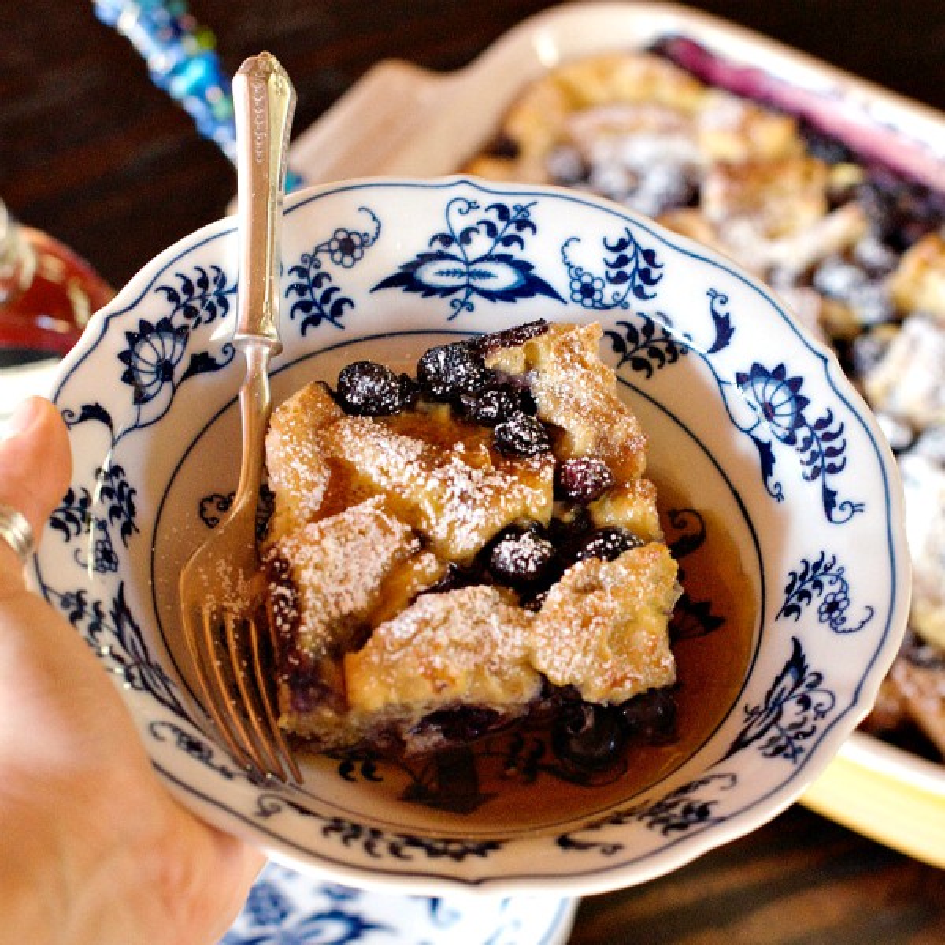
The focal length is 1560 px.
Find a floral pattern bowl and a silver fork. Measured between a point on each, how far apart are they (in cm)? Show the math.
Floral pattern bowl: pixel (714, 474), depth ≈ 35.6 cm
Silver fork: pixel (230, 544), depth ≈ 33.5 cm
Difference across the image ≈ 10.8 cm
Depth difference = 35.6 − 33.5 = 2.1 cm
Straight-line distance = √(difference across the image² + depth difference²) = √(10.8² + 2.1²) = 11.0 cm
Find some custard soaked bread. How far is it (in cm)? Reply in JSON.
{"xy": [465, 545], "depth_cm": 32.7}
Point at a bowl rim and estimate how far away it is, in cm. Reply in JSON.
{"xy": [811, 345], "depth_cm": 33.8}
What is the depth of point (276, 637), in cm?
31.5
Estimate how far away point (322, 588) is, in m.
0.317
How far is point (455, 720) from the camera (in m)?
0.321
